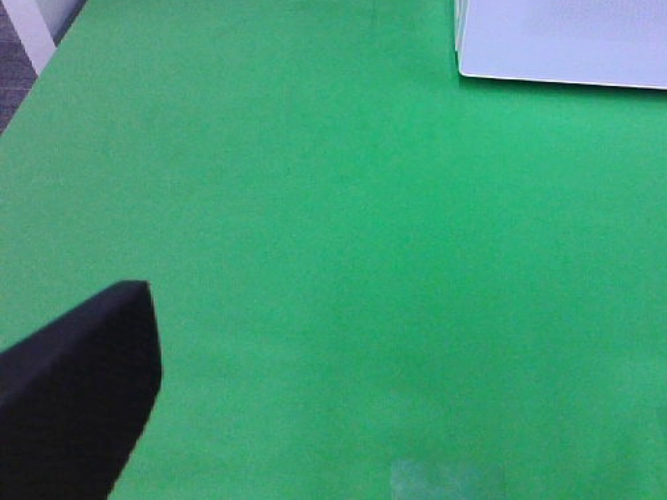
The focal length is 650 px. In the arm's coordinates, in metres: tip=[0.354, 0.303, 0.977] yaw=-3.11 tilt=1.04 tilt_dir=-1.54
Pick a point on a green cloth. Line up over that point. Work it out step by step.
Green cloth: pixel (416, 267)
Going straight down, the gripper lands: below the picture
Gap right in the picture ≈ 0.003 m
Gap up in the picture ≈ 0.159 m
Picture right, in the arm's axes = (cos(yaw), sin(yaw)) = (cos(-3.11), sin(-3.11)) = (-1.000, -0.032)
Picture up, in the arm's axes = (-sin(yaw), cos(yaw)) = (0.032, -1.000)
Move = gap right · picture right + gap up · picture up = 0.003 · (-1.000, -0.032) + 0.159 · (0.032, -1.000) = (0.002, -0.159) m
Goal = tip + move = (0.354, 0.303) + (0.002, -0.159) = (0.356, 0.144) m
Distance to move = √(0.002² + (-0.159)²) = 0.159 m
Lined up already (within 0.02 m)? 0.159 ≥ 0.02, so no
